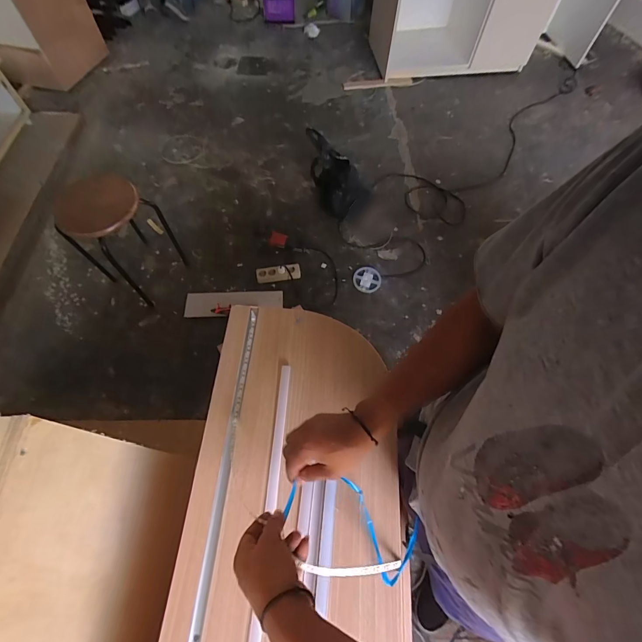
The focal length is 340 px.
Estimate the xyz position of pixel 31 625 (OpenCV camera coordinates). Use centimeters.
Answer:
(-32.8, 34.5, 38.5)

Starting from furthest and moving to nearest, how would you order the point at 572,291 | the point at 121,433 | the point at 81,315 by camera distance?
1. the point at 81,315
2. the point at 121,433
3. the point at 572,291

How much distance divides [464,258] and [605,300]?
1471 millimetres

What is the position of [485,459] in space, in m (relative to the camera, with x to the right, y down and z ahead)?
(0.132, 0.111, 0.281)

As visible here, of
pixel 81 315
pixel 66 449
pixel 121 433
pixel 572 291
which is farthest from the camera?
pixel 81 315

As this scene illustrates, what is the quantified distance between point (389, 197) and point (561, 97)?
4.703ft

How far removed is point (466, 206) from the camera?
1711 millimetres

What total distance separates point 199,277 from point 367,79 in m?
1.549

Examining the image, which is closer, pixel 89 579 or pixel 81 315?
pixel 89 579

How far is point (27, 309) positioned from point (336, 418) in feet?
5.608

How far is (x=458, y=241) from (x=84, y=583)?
169.0cm

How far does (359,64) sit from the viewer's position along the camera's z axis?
1987 millimetres

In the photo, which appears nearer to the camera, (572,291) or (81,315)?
(572,291)

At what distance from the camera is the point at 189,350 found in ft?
4.490

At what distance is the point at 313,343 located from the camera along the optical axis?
25.11 inches

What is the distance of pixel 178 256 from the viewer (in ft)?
5.225

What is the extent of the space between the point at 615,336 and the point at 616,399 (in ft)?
0.113

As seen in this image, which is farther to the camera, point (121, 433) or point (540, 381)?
point (121, 433)

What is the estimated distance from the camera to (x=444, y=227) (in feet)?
5.499

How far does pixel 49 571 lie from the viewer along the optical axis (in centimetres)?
41.6

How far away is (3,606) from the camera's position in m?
0.351

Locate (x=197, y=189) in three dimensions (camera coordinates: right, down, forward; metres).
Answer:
(-0.621, -0.655, 1.686)

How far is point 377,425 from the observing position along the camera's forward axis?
0.430 meters
